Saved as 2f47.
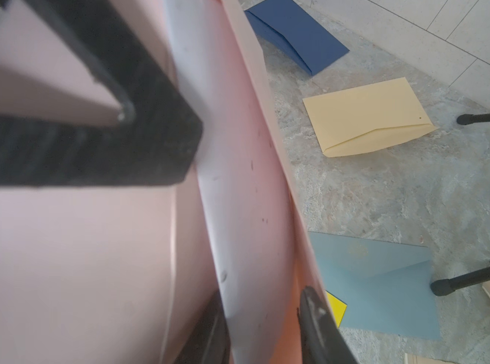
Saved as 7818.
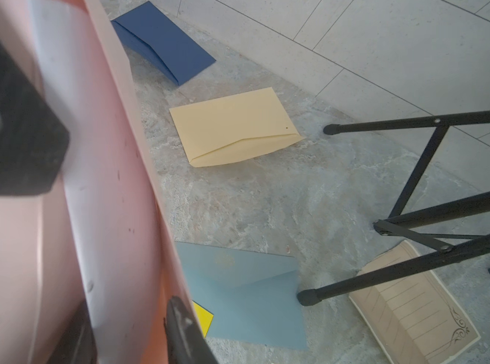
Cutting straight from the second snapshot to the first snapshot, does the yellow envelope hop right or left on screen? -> Right.
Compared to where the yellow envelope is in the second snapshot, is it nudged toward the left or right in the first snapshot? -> Right.
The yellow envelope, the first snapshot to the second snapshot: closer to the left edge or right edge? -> Left edge.
